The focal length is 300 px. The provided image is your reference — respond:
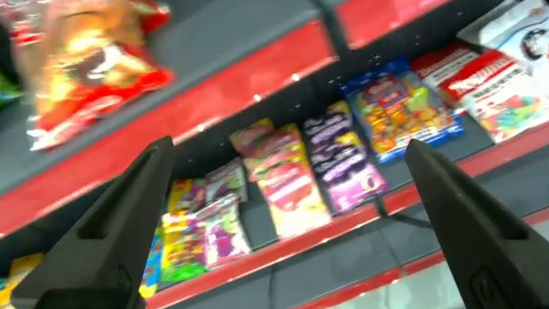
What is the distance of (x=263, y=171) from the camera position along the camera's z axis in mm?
675

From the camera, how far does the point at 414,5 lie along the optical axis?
0.265 metres

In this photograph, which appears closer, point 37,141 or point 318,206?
point 37,141

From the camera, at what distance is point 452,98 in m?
0.608

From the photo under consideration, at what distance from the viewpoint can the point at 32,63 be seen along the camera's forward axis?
1.094ft

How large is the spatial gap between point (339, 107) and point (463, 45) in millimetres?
298

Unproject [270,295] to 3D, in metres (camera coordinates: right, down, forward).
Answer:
(-0.012, 0.442, 0.934)

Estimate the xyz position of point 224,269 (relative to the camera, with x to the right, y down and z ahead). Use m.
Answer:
(-0.105, 0.244, 0.633)

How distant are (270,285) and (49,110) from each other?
0.812 meters

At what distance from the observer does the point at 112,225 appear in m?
0.082

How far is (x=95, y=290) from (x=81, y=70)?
0.303 metres

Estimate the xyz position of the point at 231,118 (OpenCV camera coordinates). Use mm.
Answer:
(-101, -85, 726)

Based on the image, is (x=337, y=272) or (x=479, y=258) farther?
(x=337, y=272)

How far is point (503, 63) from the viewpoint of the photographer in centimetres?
58.2

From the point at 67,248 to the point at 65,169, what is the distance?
0.981 ft

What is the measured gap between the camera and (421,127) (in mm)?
592

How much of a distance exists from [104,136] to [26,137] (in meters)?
0.163

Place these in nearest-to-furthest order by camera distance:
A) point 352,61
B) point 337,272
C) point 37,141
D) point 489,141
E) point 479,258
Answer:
1. point 479,258
2. point 37,141
3. point 489,141
4. point 352,61
5. point 337,272

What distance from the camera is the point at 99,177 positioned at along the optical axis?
32.3 centimetres

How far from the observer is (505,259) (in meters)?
0.074

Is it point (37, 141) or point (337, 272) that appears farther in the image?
point (337, 272)

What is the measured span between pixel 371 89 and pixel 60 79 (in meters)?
0.573

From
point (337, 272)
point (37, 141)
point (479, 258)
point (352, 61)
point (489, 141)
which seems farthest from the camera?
point (337, 272)
